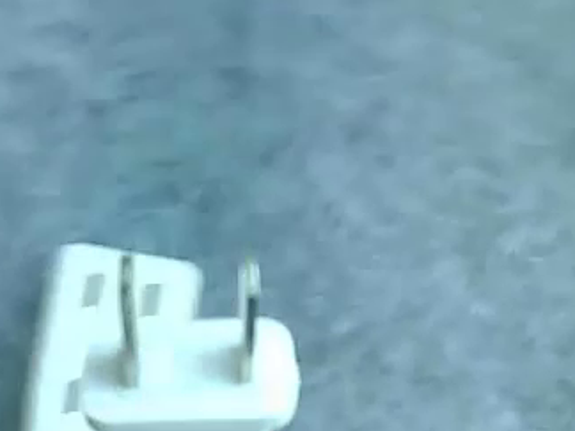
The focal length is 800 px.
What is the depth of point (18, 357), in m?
0.179
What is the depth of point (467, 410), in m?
0.187
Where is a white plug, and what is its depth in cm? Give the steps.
Pixel: (192, 396)
Endpoints: (89, 418), (297, 395)
Size in the image = sqrt((297 - 89)^2 + (418 - 395)^2) = 209 px
Real size ≈ 2.6 cm
Depth = focal length * real size / size in the image = 800 * 2.6 / 209 = 10.0 cm
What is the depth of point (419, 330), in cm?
18.8
